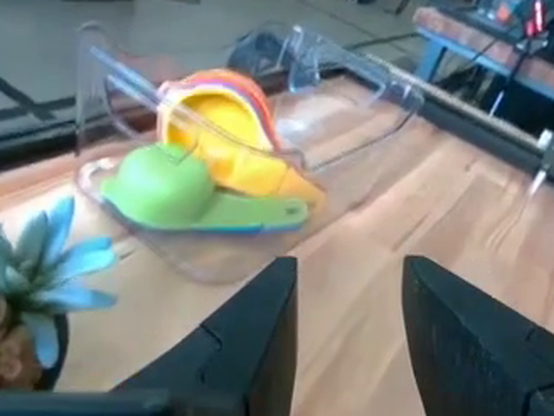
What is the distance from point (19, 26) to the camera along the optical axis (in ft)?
9.12

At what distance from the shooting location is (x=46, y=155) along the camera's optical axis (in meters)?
0.40

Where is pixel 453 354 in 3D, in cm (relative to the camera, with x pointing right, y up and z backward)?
(2.6, -2.1, -7.8)

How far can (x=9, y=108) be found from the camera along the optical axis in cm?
213.9

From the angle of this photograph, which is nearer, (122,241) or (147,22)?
(122,241)

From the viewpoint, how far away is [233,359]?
0.216 feet

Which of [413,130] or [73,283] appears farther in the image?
[413,130]

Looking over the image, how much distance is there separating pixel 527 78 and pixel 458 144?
3.555 ft

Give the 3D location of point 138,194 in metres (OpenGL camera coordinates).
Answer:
(-0.088, 0.009, -0.356)

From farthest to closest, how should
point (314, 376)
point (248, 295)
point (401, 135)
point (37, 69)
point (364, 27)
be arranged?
1. point (364, 27)
2. point (37, 69)
3. point (401, 135)
4. point (314, 376)
5. point (248, 295)

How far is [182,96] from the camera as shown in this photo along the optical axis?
0.39m

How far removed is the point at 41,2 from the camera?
122.81 inches

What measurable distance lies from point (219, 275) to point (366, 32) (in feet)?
15.20

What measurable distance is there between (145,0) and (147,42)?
78.6 centimetres

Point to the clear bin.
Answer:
(352, 130)

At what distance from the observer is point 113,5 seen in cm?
344.2

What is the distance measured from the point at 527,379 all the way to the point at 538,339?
0.037ft

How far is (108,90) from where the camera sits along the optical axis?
309mm
